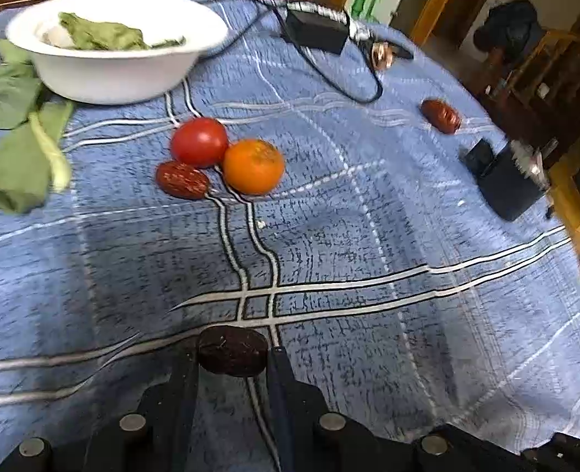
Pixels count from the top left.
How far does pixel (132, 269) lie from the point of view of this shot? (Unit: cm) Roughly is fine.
14 centimeters.
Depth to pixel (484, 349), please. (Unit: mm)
184 millimeters.
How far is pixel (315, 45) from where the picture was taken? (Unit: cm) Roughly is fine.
33 centimeters.
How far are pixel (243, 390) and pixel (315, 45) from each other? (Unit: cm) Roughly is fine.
34 centimeters.
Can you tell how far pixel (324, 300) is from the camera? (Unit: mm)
163 millimeters.
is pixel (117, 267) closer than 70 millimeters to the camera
No.
